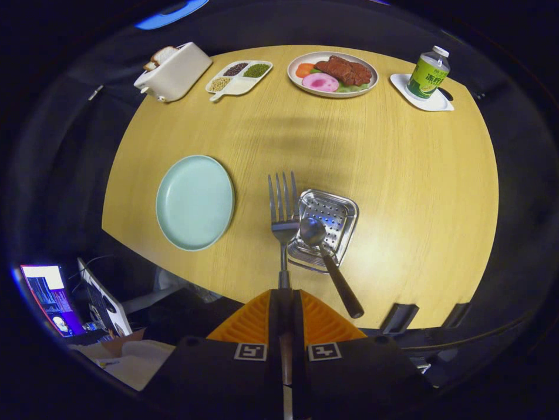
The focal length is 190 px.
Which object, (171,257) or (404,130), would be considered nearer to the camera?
(404,130)

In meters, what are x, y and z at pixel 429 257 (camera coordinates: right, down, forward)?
(0.270, 0.096, 0.259)

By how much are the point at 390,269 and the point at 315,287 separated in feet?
0.447

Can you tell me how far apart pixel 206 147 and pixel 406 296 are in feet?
1.742

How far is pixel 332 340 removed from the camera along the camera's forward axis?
0.223 feet

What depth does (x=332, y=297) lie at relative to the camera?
0.295m

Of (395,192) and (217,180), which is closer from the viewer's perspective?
(395,192)

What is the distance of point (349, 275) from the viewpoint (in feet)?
0.965

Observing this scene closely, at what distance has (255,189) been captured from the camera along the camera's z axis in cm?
34.6

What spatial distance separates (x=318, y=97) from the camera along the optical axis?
32.9 centimetres

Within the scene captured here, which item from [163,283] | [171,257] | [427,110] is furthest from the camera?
[163,283]

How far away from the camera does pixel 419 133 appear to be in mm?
273

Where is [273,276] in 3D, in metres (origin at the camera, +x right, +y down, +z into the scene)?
(-0.012, 0.136, 0.329)

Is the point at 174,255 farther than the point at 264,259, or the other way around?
the point at 174,255

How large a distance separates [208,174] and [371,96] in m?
0.389

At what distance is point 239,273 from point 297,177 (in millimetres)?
231

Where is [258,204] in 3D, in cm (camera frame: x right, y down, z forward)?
(-3.7, -1.2, 34.3)

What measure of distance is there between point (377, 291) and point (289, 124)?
0.390 metres

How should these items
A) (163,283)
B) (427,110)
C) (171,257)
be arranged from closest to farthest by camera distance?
1. (427,110)
2. (171,257)
3. (163,283)

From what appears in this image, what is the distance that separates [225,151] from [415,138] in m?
0.381

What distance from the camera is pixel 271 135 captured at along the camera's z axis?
0.346 meters

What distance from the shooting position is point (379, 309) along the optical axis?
10.78 inches

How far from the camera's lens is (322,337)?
0.236 ft
